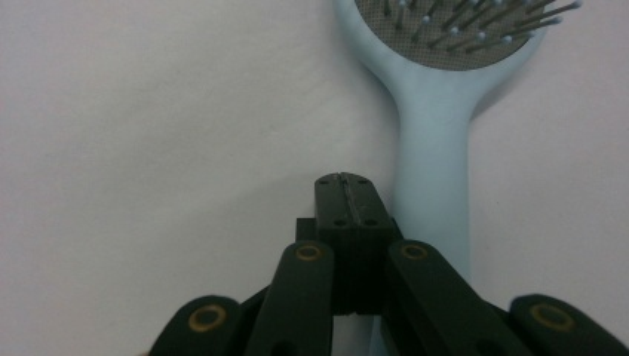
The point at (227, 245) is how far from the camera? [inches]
4.4 in.
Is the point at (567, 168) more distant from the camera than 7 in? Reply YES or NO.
NO.
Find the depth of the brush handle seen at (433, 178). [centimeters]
8.5 cm.
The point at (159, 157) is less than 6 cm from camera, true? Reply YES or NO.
NO.
